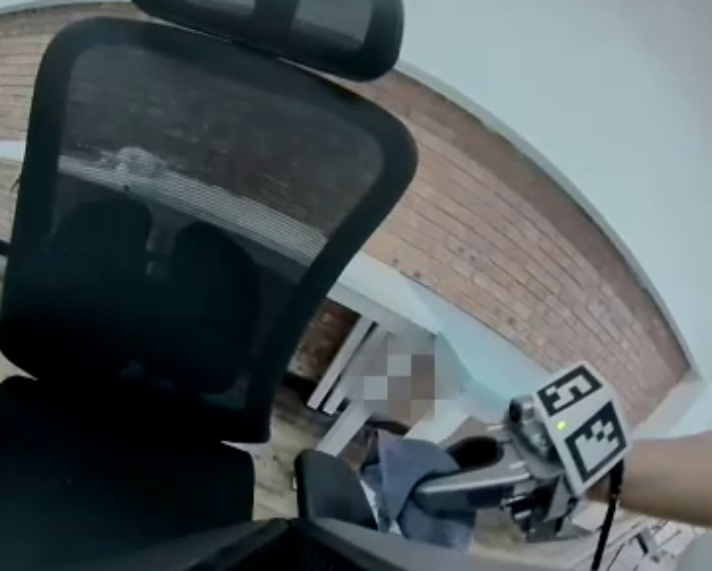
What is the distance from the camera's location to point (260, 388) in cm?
39.0

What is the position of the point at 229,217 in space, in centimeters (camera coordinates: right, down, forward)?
(-14.8, -8.9, 34.6)

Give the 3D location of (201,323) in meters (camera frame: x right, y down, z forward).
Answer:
(-0.199, 0.043, 0.349)

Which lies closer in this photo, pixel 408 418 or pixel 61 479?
pixel 61 479

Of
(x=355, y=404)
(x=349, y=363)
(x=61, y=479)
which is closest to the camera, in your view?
(x=61, y=479)

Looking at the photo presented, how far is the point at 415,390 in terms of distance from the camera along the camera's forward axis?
54.55 inches

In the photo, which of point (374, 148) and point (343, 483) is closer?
point (343, 483)

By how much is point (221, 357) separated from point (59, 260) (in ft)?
0.838

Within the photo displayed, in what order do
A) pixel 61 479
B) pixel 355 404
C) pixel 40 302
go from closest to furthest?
pixel 61 479 → pixel 40 302 → pixel 355 404

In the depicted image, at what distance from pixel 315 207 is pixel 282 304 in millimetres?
130

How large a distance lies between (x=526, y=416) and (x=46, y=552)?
1.752ft

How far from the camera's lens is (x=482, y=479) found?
0.210 m

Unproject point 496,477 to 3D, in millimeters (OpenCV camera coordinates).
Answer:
(125, 146, 208)

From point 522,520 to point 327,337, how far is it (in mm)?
1157

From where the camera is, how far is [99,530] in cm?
18.1

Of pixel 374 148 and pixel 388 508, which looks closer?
pixel 388 508

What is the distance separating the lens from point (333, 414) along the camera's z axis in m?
1.362

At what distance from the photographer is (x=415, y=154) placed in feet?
1.363

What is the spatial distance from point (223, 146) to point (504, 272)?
1.232 metres

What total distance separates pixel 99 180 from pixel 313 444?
1170mm

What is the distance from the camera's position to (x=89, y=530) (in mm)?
173

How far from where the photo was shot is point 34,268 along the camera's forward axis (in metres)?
0.254

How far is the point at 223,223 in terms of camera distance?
34.4cm
